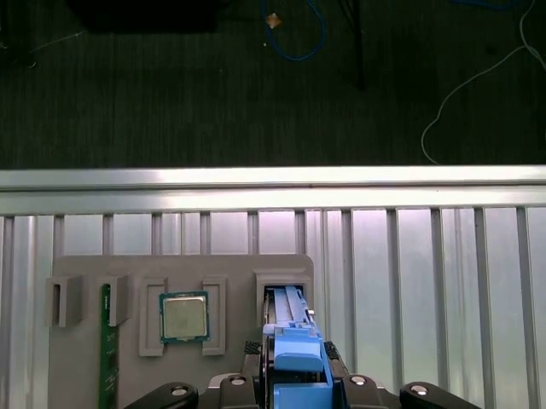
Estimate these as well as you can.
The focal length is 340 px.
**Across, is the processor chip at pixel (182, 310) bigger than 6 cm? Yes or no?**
No.

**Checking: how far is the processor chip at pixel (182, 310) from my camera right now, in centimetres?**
25.4 cm.

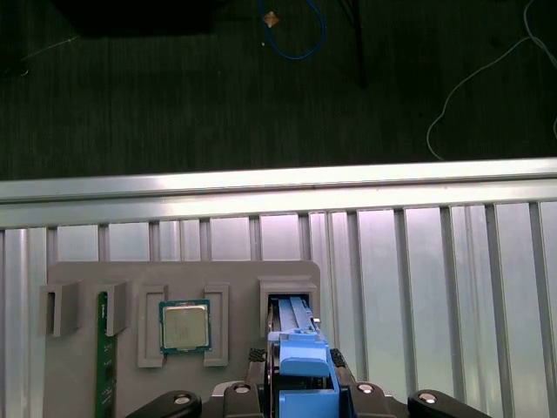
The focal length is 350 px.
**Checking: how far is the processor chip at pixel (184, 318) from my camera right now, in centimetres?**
24.8 cm.

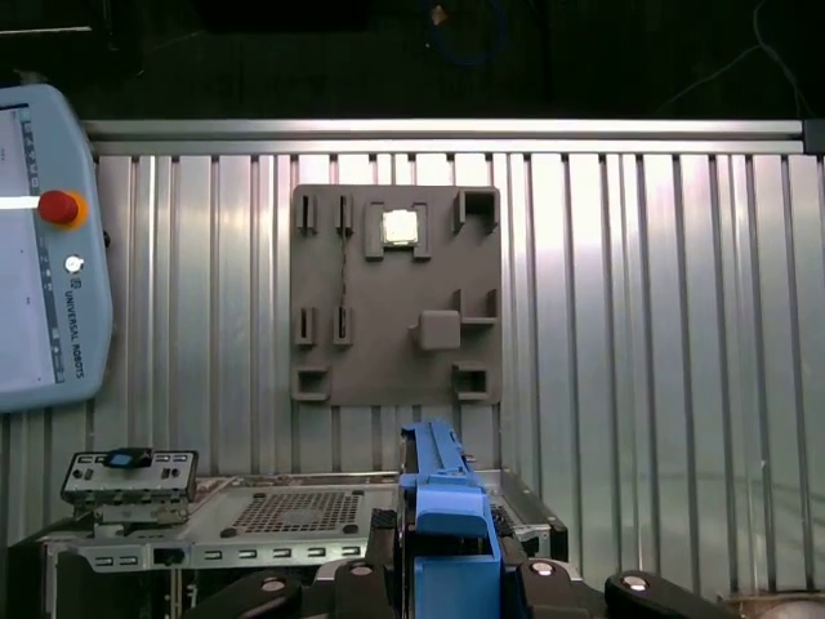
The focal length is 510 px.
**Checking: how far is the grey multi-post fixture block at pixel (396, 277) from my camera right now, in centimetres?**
50.1 cm.

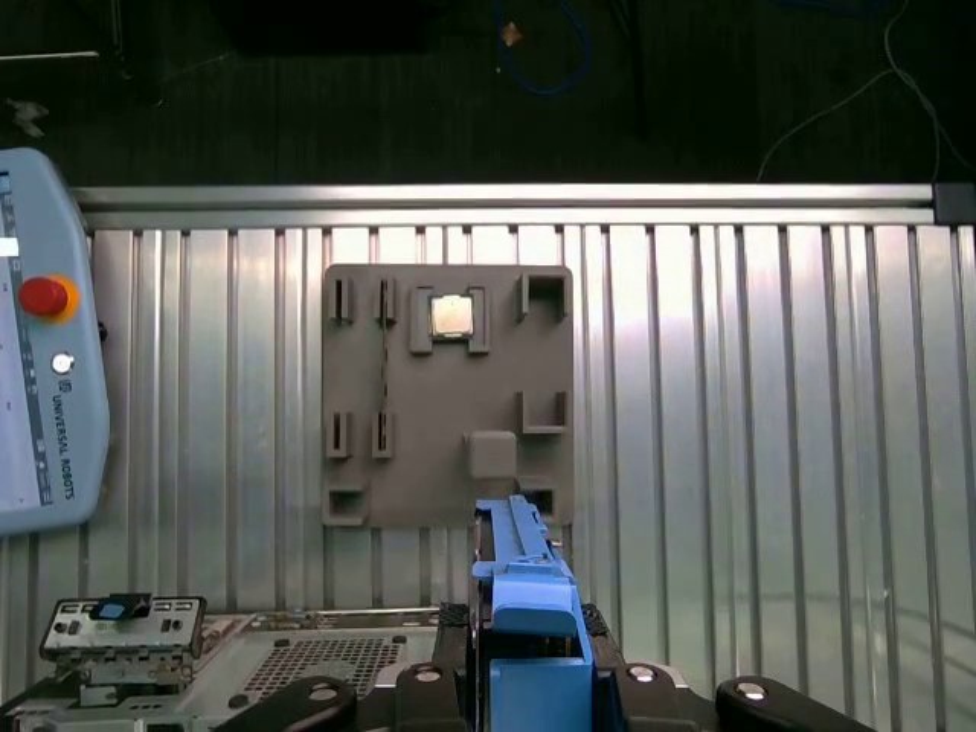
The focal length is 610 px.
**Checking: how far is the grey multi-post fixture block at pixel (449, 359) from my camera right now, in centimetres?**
49.9 cm.

